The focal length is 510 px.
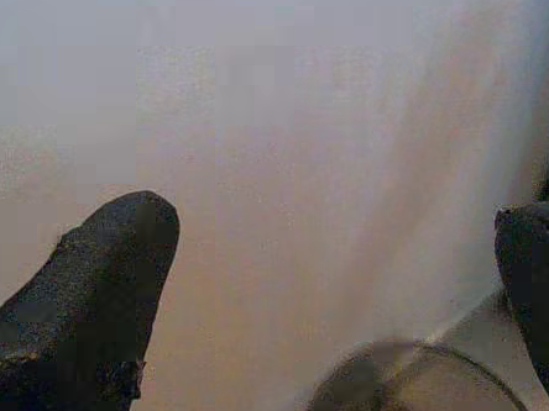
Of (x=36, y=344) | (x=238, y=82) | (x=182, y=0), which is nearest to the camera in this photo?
(x=36, y=344)

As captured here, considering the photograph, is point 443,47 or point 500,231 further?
point 443,47

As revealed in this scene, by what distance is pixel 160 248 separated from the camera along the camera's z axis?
9.2 centimetres

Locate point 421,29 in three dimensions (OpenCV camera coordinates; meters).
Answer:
(0.097, -0.117, 0.324)

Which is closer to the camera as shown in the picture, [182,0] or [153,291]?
[153,291]

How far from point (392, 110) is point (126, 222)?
0.311m

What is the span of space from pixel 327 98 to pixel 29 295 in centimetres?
26.8

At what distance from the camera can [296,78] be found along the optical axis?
0.289m

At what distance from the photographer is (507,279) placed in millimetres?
97

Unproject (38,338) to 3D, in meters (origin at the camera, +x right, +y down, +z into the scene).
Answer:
(-0.028, 0.016, 0.063)

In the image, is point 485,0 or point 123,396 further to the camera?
point 485,0

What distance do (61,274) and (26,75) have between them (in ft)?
0.521

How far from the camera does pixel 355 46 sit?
0.299 meters

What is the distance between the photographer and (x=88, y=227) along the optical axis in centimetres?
8.2

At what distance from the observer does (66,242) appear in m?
0.079

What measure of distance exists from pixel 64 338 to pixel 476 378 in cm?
65.5

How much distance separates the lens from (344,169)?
377 mm

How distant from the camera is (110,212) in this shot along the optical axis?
8.7 cm

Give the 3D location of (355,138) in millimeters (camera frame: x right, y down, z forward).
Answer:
(59, -48, 362)

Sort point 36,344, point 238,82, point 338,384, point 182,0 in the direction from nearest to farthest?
1. point 36,344
2. point 182,0
3. point 238,82
4. point 338,384

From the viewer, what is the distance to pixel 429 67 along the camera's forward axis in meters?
0.357

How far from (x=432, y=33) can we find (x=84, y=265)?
319mm

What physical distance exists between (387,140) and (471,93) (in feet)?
0.302
